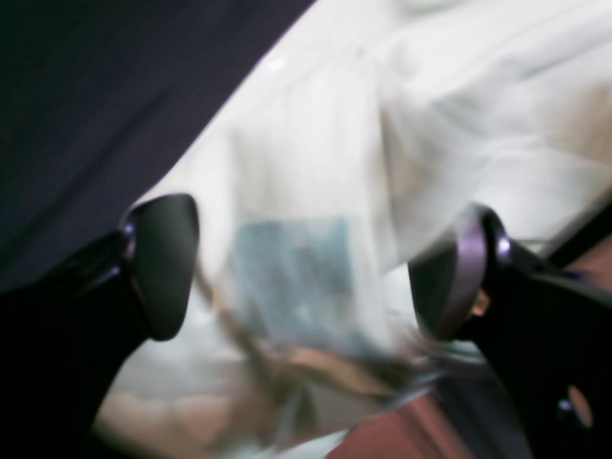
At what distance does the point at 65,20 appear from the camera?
17.2 centimetres

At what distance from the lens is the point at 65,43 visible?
0.573 feet

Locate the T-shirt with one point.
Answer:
(340, 127)

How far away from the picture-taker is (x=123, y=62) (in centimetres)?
17.9

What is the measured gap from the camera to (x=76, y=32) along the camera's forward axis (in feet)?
0.570

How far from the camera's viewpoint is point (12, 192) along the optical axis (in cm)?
19.2

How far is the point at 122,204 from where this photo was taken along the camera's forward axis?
0.198 meters

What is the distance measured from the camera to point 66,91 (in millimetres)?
180
